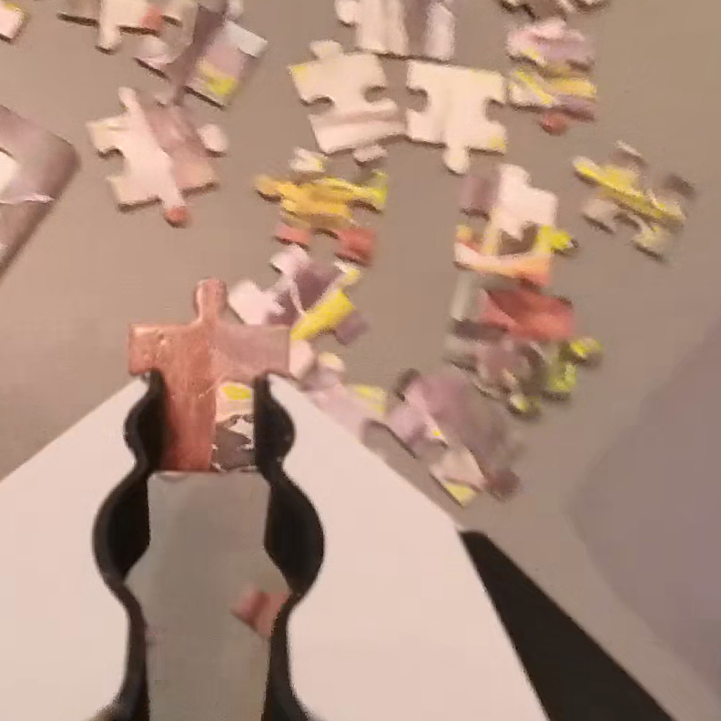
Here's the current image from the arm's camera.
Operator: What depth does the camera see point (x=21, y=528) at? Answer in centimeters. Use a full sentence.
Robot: Looking through the camera, point (x=21, y=528) is about 8.4 cm away.
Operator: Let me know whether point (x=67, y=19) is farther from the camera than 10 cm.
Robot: Yes
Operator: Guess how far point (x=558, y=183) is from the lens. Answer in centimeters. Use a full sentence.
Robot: In camera coordinates, point (x=558, y=183) has a depth of 28.0 cm.
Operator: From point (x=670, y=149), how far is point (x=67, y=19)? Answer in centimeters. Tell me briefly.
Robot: Straight-line distance, point (x=670, y=149) to point (x=67, y=19): 21.4 cm.
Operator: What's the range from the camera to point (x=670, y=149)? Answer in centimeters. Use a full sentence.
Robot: The depth of point (x=670, y=149) is 29.9 cm.
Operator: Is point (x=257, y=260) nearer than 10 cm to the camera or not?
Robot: No
